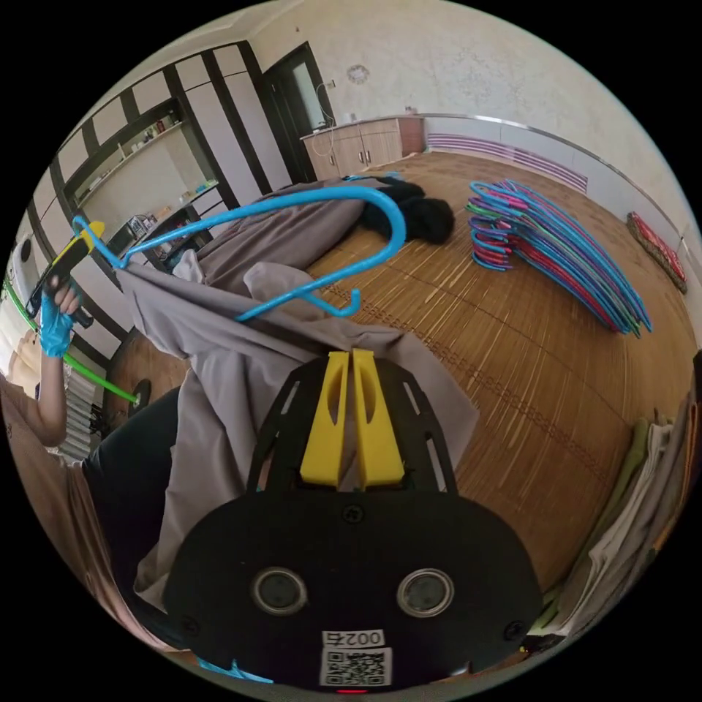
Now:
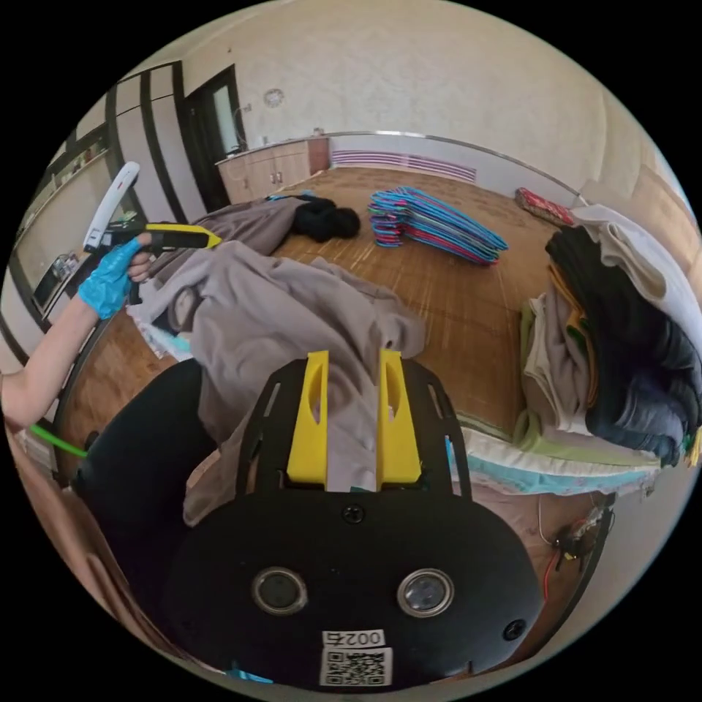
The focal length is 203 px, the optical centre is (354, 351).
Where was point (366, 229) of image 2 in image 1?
[462, 233]
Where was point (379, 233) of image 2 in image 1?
[480, 246]
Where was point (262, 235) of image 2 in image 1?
[318, 226]
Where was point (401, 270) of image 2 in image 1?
[505, 318]
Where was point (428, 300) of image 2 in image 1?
[532, 390]
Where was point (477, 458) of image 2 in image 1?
hidden
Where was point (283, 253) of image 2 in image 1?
[341, 254]
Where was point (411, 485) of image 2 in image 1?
on the gripper
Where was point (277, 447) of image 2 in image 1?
on the gripper
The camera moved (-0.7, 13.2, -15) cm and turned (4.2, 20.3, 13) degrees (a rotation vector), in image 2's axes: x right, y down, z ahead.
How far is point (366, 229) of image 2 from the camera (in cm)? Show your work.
In image 1: (462, 233)
Lens distortion: too large to triangulate
Depth by eye ≈ 60.7 cm
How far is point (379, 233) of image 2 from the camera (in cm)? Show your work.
In image 1: (480, 246)
Lens distortion: too large to triangulate
Depth by eye ≈ 50.2 cm
